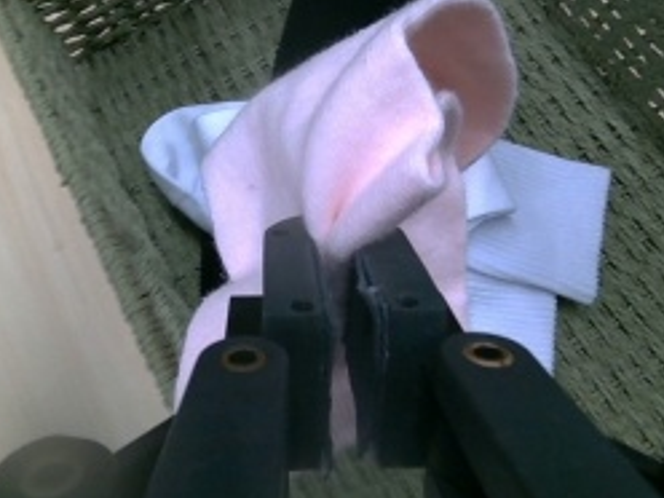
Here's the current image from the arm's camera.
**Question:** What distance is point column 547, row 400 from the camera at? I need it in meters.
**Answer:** 0.066 m

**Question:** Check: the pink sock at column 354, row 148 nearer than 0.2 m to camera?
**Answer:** Yes

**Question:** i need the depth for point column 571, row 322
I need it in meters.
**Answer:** 0.286 m

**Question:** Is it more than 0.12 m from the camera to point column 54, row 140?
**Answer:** Yes

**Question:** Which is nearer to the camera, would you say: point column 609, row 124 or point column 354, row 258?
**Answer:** Point column 354, row 258

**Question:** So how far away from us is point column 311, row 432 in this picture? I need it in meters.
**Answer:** 0.081 m

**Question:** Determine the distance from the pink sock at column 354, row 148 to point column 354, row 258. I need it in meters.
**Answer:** 0.019 m

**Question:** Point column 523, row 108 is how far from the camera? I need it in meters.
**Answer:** 0.312 m

